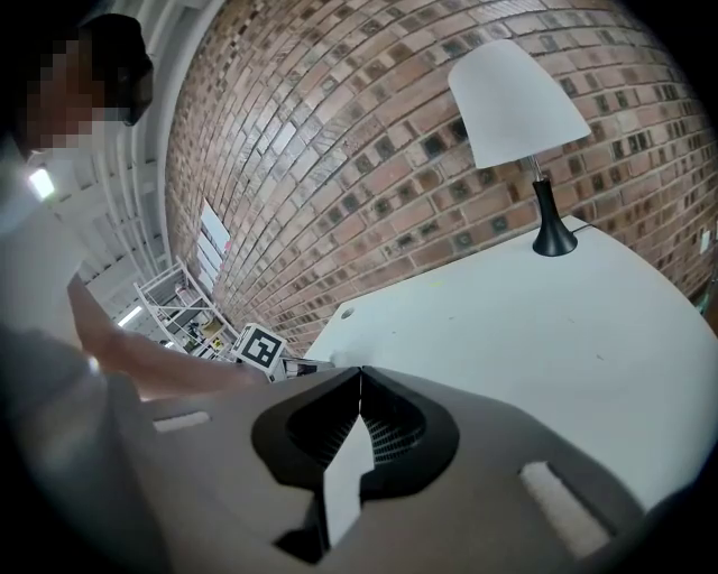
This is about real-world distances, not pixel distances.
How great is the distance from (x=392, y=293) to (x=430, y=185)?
31.5cm

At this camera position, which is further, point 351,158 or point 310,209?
point 310,209

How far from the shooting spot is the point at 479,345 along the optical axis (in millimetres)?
208

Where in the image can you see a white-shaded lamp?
(522,113)

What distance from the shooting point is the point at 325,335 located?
0.545 meters

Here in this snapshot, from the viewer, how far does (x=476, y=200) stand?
330 millimetres

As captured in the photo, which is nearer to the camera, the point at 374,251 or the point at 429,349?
the point at 429,349

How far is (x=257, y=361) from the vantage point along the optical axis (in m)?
0.234

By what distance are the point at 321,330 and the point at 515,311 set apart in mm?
859

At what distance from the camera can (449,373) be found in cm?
20.6

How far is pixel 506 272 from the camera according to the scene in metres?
0.273

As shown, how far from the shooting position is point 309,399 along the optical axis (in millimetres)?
61

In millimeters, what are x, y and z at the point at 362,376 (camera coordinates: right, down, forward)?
(1, 53, 95)

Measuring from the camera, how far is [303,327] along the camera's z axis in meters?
0.978

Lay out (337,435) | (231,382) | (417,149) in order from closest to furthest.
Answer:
1. (337,435)
2. (231,382)
3. (417,149)

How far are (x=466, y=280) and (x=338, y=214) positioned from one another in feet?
1.311

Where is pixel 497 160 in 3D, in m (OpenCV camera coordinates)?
(0.200, -0.187, 0.171)

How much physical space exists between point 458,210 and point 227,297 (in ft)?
5.691
